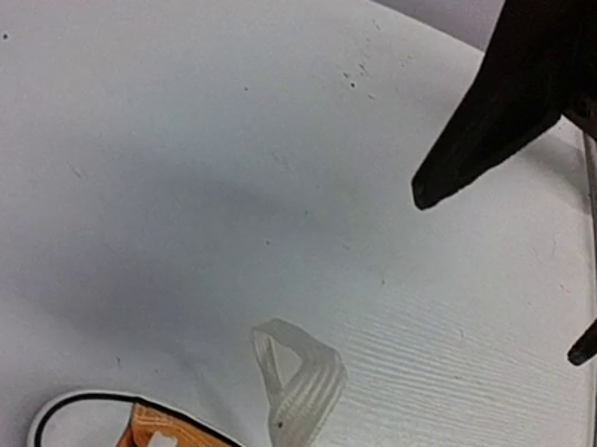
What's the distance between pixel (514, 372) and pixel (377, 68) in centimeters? 32.1
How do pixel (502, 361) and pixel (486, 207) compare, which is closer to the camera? pixel (502, 361)
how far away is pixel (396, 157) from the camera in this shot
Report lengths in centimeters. 44.1
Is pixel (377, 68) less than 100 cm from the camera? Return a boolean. True
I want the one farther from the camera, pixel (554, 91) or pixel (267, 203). pixel (267, 203)
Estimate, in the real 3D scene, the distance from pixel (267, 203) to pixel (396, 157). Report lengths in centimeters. 13.2
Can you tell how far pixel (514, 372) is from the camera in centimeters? 36.2
